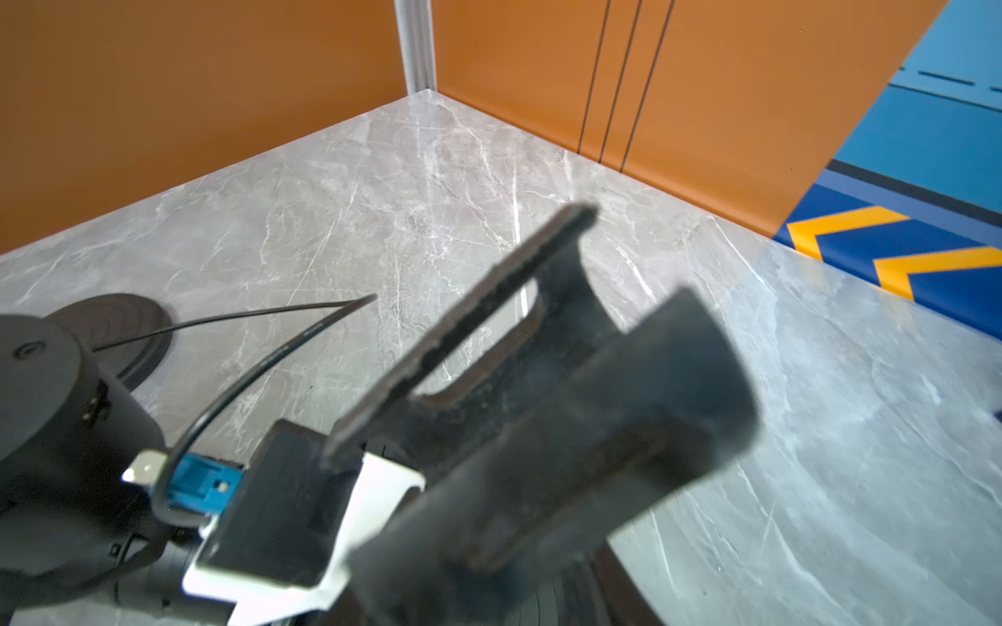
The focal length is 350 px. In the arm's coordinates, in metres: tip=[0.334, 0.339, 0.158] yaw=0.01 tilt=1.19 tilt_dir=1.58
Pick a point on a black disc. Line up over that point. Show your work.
Black disc: at (109, 318)
Spot straight below the gripper: (488, 579)
Error right in the image ≈ -0.313 m
Error up in the image ≈ 0.154 m
Image right, in the arm's axes = (cos(yaw), sin(yaw)) = (cos(0.01), sin(0.01)) = (1.000, 0.010)
Image up, in the arm's axes = (-sin(yaw), cos(yaw)) = (-0.010, 1.000)
Move = error right × image right + error up × image up = -0.313 × (1.000, 0.010) + 0.154 × (-0.010, 1.000) = (-0.315, 0.151) m
Target = tip + move = (0.334, 0.339) + (-0.315, 0.151) = (0.019, 0.490) m
Length of the move = √((-0.315)² + 0.151²) = 0.349 m
Lined up before moving (within 0.02 m)? 0.349 ≥ 0.02, so no
